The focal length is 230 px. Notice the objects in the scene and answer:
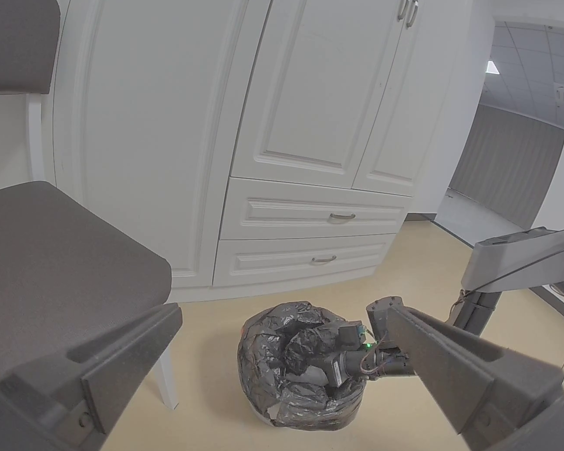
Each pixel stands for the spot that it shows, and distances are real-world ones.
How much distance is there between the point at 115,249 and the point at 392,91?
0.769 m

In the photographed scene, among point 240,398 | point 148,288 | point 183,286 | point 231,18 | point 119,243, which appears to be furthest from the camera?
point 183,286

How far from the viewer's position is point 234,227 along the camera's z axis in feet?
1.983

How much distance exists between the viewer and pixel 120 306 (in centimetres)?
17.5

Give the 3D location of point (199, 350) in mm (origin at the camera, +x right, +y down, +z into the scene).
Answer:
(-228, 353, 576)

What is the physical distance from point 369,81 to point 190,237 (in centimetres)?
64.8

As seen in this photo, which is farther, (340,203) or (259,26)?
(340,203)

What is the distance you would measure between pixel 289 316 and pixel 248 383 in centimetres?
15.9

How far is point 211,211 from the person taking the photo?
552mm

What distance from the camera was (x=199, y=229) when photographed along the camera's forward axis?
567mm

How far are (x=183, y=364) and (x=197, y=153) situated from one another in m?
0.537

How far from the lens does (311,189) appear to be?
642mm

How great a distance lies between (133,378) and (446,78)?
1068 mm

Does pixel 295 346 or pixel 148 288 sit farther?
pixel 295 346

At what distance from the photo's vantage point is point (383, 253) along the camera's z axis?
40.44 inches

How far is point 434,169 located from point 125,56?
2.298 m

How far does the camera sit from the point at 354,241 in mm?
870

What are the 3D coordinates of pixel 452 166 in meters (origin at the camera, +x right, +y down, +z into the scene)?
(1.797, -0.571, 1.960)

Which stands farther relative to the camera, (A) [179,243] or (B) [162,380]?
(A) [179,243]

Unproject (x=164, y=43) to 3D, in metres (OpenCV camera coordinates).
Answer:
(-0.225, -0.336, 0.312)

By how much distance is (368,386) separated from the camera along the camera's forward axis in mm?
584

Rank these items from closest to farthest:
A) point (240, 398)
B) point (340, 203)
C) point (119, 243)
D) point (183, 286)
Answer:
point (119, 243), point (240, 398), point (183, 286), point (340, 203)

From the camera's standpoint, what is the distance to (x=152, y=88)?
351 mm
